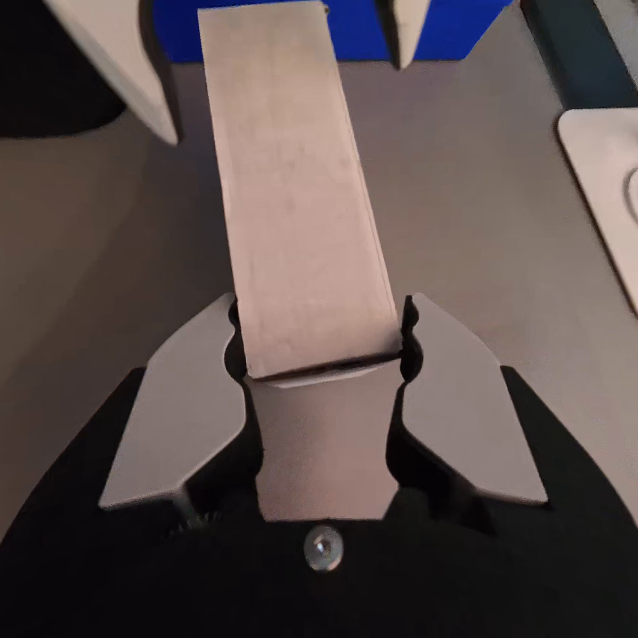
Question: In this image, which is closer: the surface at [634, 228] or the table seen at [58, 260]?
Answer: The table seen at [58, 260]

Question: Is the surface at [61, 476] nearer to the point the photo was taken from than the surface at [208, 293]? (yes/no)
Answer: Yes

Question: Estimate depth: the surface at [379, 451]. [cm]
Answer: 21.1 cm

Question: which of the surface at [109, 465] and the surface at [288, 58] does the camera see from farther away
Answer: The surface at [288, 58]

Question: Tell me how far it is between the surface at [634, 228] and the table seen at [58, 260]. [cm]
Answer: 45.4 cm

Question: Please compute the straight-line distance between the surface at [109, 465] and the surface at [61, 476]. [cm]
Answer: 0.8 cm

